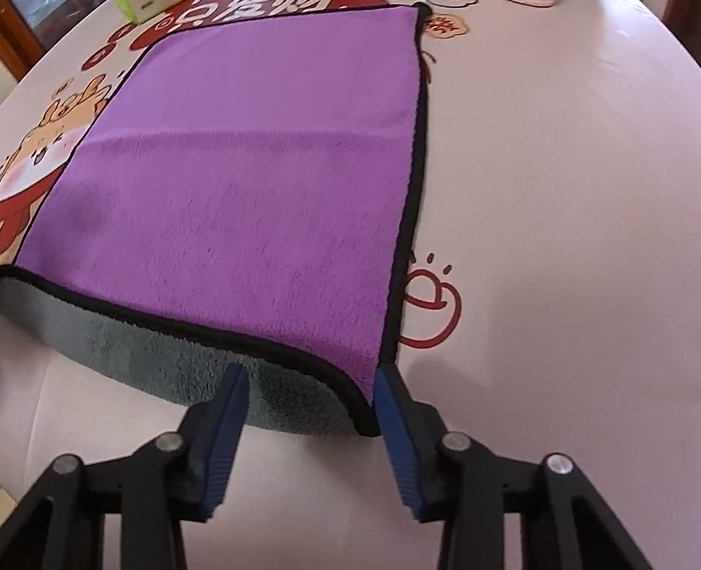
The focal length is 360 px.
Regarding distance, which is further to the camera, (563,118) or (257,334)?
(563,118)

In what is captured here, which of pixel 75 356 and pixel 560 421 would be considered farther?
pixel 75 356

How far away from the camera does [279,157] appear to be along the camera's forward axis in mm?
201

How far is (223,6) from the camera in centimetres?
32.7

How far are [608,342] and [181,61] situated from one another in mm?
395

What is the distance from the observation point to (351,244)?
0.576 ft

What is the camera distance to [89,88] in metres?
0.293

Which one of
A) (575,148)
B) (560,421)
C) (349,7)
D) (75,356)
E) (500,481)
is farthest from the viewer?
(349,7)

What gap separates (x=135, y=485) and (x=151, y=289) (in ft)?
0.458

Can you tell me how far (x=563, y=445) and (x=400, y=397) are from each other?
9.9cm

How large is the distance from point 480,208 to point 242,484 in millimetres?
180

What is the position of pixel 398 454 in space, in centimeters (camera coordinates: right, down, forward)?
(1.4, 4.5, 8.9)

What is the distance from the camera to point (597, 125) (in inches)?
7.97

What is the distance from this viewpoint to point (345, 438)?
0.144 m

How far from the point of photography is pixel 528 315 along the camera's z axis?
158 mm

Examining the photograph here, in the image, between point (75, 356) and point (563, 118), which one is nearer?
point (75, 356)

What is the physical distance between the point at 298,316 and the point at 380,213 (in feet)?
0.218

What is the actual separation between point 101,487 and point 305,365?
0.088 m

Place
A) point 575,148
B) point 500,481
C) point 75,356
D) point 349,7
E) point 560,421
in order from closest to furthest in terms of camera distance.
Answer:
point 500,481 → point 560,421 → point 75,356 → point 575,148 → point 349,7

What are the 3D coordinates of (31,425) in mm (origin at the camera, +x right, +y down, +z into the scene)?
(-201, 94, 150)

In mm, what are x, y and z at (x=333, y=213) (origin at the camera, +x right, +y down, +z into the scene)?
(-8, -37, 183)

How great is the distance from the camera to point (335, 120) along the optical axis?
20.9 centimetres

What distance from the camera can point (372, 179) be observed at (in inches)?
7.45
